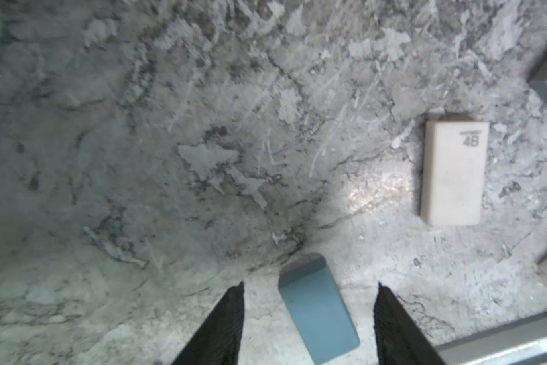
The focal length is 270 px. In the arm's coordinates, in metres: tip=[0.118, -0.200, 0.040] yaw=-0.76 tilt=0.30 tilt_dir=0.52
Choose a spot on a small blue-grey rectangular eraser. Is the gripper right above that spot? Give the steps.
Small blue-grey rectangular eraser: at (317, 312)
Spot straight below the gripper: (298, 247)
Error right in the picture ≈ 0.009 m
Error up in the picture ≈ -0.025 m
Picture right, in the arm's axes = (cos(yaw), sin(yaw)) = (cos(-0.76), sin(-0.76)) = (0.725, -0.689)
Picture up, in the arm's axes = (-sin(yaw), cos(yaw)) = (0.689, 0.725)
Move = error right × picture right + error up × picture up = 0.009 × (0.725, -0.689) + (-0.025) × (0.689, 0.725) = (-0.011, -0.024) m
Goal = tip + move = (0.118, -0.200) + (-0.011, -0.024) = (0.107, -0.224) m
Distance to move = √((-0.011)² + (-0.024)²) = 0.026 m
Lined up (within 0.02 m)? 0.026 ≥ 0.02, so no
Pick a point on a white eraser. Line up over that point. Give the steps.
White eraser: at (453, 172)
Spot straight below the gripper: (298, 247)
Error right in the picture ≈ 0.068 m
Error up in the picture ≈ 0.036 m
Picture right, in the arm's axes = (cos(yaw), sin(yaw)) = (cos(-0.76), sin(-0.76)) = (0.725, -0.689)
Picture up, in the arm's axes = (-sin(yaw), cos(yaw)) = (0.689, 0.725)
Move = error right × picture right + error up × picture up = 0.068 × (0.725, -0.689) + 0.036 × (0.689, 0.725) = (0.074, -0.021) m
Goal = tip + move = (0.118, -0.200) + (0.074, -0.021) = (0.192, -0.221) m
Distance to move = √(0.074² + (-0.021)²) = 0.077 m
Lined up already (within 0.02 m)? 0.077 ≥ 0.02, so no
